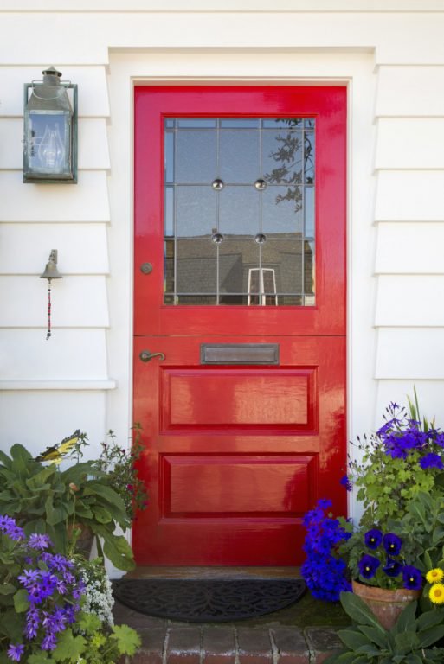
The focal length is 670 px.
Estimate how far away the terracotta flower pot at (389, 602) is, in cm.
243.6
